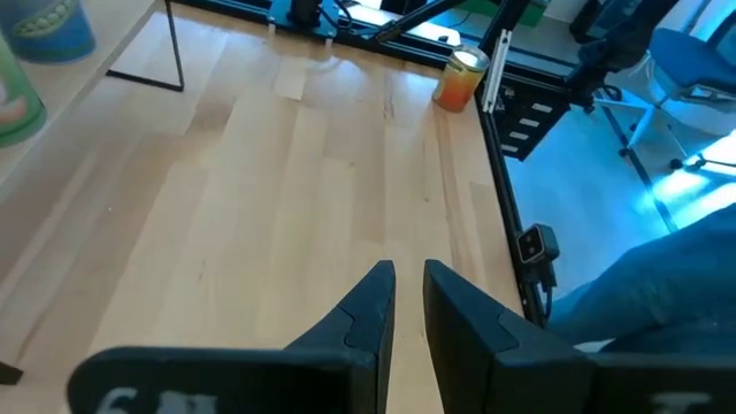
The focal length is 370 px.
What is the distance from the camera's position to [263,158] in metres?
0.518

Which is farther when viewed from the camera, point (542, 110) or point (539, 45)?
point (539, 45)

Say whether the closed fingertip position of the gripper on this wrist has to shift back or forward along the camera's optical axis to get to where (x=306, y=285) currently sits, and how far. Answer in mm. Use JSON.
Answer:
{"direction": "forward", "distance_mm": 317}

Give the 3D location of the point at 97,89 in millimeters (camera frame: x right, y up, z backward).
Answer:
(-381, 169, -512)

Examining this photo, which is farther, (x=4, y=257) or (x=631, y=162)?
(x=631, y=162)

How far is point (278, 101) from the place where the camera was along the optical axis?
590 mm

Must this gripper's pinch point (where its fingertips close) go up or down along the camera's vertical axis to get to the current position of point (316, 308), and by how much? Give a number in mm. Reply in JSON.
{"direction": "down", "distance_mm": 90}

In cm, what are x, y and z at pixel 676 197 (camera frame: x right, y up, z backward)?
(186.9, 8.4, -225.2)

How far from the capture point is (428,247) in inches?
19.82

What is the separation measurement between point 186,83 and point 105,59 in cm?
22.4

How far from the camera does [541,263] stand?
19.46 inches

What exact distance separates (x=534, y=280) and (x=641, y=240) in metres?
1.865

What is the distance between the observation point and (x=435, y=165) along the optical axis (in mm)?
602

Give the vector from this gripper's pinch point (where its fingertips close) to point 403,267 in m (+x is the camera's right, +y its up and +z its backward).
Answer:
(0.030, -0.053, -0.365)

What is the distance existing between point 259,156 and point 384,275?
46.3 cm

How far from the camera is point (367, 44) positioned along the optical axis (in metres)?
0.732

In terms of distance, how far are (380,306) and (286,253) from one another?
1.264 feet

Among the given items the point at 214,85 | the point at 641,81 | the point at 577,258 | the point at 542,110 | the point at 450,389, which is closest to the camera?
the point at 450,389

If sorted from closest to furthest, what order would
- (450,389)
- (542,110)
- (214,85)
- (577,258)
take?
(450,389), (214,85), (542,110), (577,258)

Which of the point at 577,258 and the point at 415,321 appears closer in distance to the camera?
the point at 415,321

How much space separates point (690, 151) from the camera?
2.516 m

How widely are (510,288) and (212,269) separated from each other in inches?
14.84

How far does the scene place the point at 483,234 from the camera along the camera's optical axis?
0.545 metres

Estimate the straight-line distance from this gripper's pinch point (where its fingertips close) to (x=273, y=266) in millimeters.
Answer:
347

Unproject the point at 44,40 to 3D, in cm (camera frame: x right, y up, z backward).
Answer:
(-27.5, 14.3, -31.0)

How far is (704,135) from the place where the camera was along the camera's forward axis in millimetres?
2622

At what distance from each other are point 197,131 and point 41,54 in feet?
0.665
